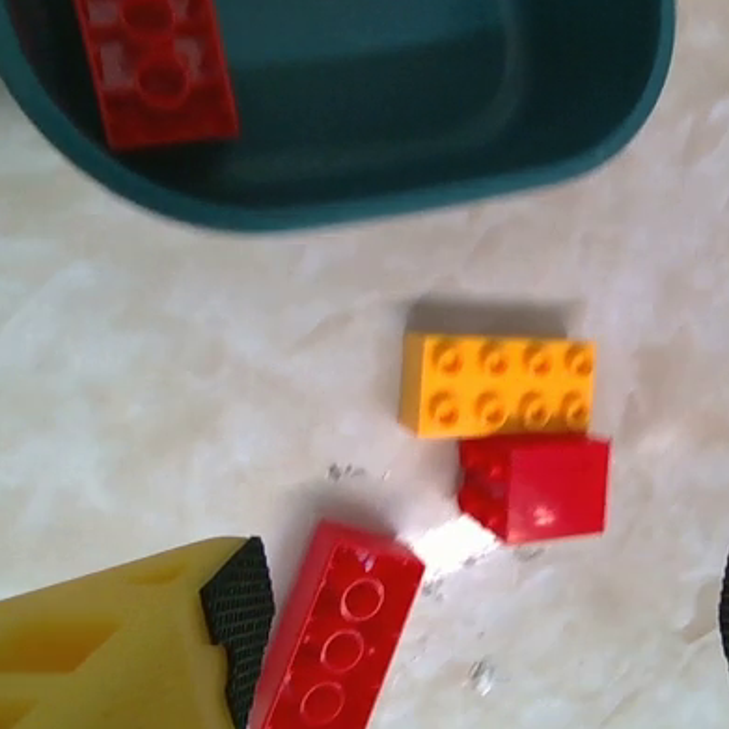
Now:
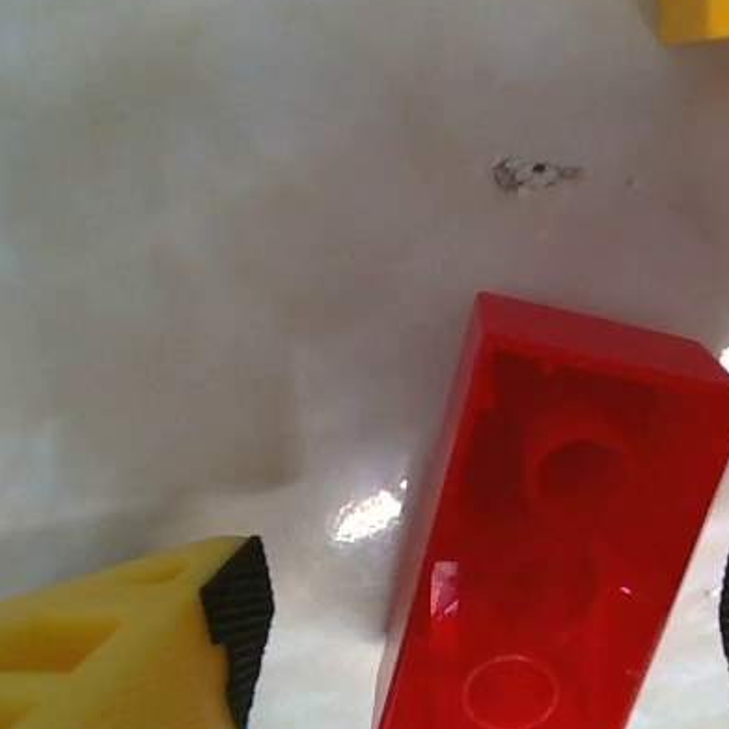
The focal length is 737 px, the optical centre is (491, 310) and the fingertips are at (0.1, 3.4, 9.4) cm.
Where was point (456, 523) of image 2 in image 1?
[313, 617]
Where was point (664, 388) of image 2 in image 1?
[394, 563]
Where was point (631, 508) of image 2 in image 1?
[379, 612]
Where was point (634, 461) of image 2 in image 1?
[382, 592]
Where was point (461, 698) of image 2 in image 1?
[302, 705]
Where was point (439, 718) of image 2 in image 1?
[291, 716]
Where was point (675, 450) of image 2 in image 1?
[397, 587]
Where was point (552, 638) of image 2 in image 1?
[344, 673]
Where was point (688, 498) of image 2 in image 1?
[399, 612]
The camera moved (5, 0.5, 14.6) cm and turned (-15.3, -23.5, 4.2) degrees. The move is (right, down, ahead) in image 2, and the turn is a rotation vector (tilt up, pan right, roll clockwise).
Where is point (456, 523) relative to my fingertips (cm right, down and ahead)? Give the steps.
Same point in image 1: (313, 617)
Lens distortion: small
Corrected for the turn = (313, 617) rotated by (15.3, 23.5, -4.2) degrees = (637, 401)
Shift in x = 637 - 456 = 181 px
Pixels from centre = 637 - 491 = 146 px
Depth = (focal length * move right - pixels from centre * move ahead) / shift = (737 * 5 - 146 * 14.6) / 181 = (3685 - 2131.6) / 181 = 1553.4 / 181 = 8.6 cm
Right of the camera = (x - centre x) * depth / focal length = (456 - 491) * 8.6 / 737 = -0.4 cm
Down from the camera = (y - centre y) * depth / focal length = (523 - 310) * 8.6 / 737 = 2.5 cm
Offset = (right, down, depth) - fingertips = (-0.4, 2.5, 8.6) - (0.1, 3.4, 9.4) = (-0.5, -0.9, -0.8) cm
Is that point where the fingertips would close? maybe
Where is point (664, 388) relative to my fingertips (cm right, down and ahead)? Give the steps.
Same point in image 1: (394, 563)
Lens distortion: small
Corrected for the turn = (394, 563) rotated by (15.3, 23.5, -4.2) degrees = (713, 355)
Shift in x = 713 - 664 = 49 px
Pixels from centre = 713 - 491 = 222 px
Depth = (focal length * move right - pixels from centre * move ahead) / shift = (737 * 5 - 222 * 14.6) / 49 = (3685 - 3241.2) / 49 = 443.8 / 49 = 9.1 cm
Right of the camera = (x - centre x) * depth / focal length = (664 - 491) * 9.1 / 737 = 2.1 cm
Down from the camera = (y - centre y) * depth / focal length = (388 - 310) * 9.1 / 737 = 1.0 cm
Offset = (right, down, depth) - fingertips = (2.1, 1.0, 9.1) - (0.1, 3.4, 9.4) = (2.0, -2.4, -0.3) cm
Is that point where the fingertips would close? no
